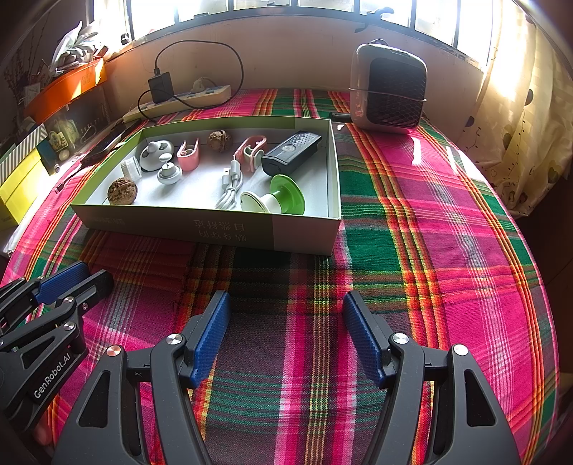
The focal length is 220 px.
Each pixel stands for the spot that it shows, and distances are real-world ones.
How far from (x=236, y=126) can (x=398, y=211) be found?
188 mm

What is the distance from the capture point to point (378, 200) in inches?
7.01

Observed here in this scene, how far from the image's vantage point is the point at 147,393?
3.32 inches

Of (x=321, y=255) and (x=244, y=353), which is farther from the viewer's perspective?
(x=321, y=255)

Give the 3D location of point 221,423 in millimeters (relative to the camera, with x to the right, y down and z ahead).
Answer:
(-33, 94, 80)

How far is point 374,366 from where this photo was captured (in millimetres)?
67

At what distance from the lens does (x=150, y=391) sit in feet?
0.282

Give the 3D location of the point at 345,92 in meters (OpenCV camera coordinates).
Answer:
(0.144, -0.349, 0.423)

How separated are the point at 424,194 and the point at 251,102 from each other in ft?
1.106

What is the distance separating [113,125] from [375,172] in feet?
2.101

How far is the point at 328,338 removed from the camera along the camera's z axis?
11.0 cm

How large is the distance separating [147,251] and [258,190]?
10.5 cm

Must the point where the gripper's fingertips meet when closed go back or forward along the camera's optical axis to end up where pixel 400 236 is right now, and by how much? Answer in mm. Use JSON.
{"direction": "forward", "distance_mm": 24}

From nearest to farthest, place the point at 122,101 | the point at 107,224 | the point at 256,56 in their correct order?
the point at 107,224 → the point at 256,56 → the point at 122,101

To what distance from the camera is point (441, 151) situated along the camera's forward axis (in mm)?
261

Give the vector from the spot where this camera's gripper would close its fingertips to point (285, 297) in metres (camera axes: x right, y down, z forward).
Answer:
(-0.001, -0.003, -0.003)

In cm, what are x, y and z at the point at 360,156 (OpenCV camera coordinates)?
(8.4, -9.3, 22.4)

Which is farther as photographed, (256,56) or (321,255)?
(256,56)

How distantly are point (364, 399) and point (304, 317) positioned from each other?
0.059 meters

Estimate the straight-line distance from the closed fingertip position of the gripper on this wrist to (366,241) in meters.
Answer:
0.070

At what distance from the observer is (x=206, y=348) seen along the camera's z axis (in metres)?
0.076

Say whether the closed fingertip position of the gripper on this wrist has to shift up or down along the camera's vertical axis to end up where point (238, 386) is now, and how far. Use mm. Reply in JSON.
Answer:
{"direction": "down", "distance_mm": 40}

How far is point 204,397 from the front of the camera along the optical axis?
0.088m

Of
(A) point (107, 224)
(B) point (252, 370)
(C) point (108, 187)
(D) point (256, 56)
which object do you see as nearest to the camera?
(B) point (252, 370)

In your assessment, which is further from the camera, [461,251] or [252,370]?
[461,251]

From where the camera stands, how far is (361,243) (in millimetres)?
149

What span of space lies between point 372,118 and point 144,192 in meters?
0.291
